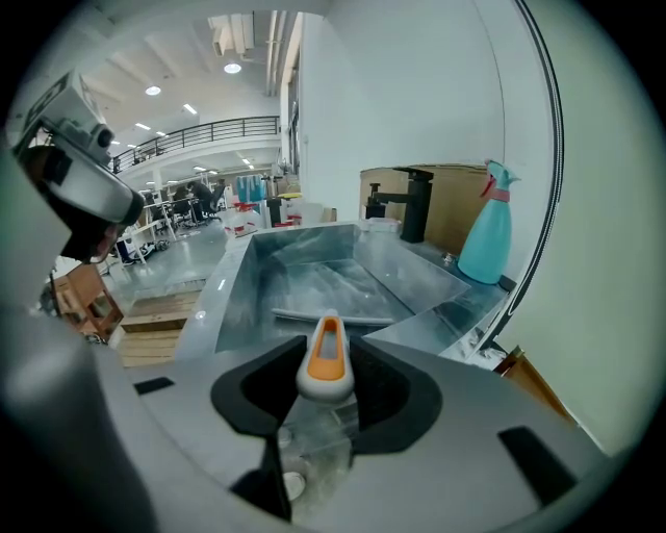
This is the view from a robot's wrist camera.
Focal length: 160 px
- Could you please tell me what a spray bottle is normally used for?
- It is used for spraying liquids, such as water or cleaner.
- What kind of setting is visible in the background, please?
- A large indoor workspace
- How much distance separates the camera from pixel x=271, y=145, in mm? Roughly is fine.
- 4391 millimeters
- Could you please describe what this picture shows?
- A robot gripper holds an orange and white handled object in front of a metal sink with a black faucet and a teal spray bottle, with a large open workspace behind.
